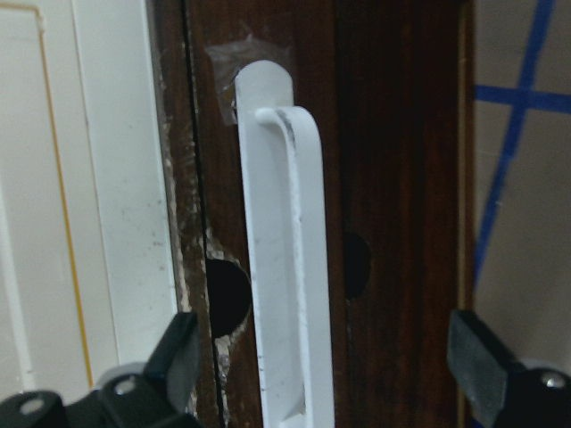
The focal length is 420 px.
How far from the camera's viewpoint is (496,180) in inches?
9.92

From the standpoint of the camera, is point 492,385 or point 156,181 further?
point 156,181

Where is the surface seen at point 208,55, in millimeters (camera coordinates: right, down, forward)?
(-34, -63, 167)

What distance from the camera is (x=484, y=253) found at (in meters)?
0.266

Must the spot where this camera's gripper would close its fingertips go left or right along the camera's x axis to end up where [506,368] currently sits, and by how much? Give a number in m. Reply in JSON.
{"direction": "right", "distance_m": 0.044}

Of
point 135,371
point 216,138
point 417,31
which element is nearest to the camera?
point 135,371

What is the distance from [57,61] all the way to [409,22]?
0.555 ft

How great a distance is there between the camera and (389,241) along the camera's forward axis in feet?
0.767

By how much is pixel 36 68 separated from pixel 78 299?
0.085 metres

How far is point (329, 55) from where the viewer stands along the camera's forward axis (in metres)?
0.197

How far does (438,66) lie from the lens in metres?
0.235

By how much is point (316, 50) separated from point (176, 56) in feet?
0.217

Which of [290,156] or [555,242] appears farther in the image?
[555,242]

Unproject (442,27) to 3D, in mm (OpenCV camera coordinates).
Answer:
(84, -104, 233)

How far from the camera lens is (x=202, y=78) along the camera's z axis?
0.167m

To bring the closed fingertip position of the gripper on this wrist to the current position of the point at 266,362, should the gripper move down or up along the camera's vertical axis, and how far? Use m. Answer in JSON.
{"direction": "down", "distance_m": 0.031}

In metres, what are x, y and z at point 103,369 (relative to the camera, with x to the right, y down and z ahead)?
(-0.076, 0.063, 0.167)

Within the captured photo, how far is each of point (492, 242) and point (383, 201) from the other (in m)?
0.087

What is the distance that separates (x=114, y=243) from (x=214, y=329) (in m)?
0.057

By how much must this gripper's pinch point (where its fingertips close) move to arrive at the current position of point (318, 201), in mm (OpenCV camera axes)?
(-1, -43, 6)

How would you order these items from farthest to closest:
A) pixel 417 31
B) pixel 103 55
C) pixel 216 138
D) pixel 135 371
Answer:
pixel 417 31, pixel 216 138, pixel 103 55, pixel 135 371

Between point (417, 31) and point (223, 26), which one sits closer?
point (223, 26)

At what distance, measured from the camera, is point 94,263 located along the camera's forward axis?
0.527ft

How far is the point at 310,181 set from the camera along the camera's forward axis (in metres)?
0.162

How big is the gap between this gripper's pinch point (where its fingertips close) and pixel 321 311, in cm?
1.4

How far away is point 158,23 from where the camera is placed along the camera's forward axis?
15.6cm

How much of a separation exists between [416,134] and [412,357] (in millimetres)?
134
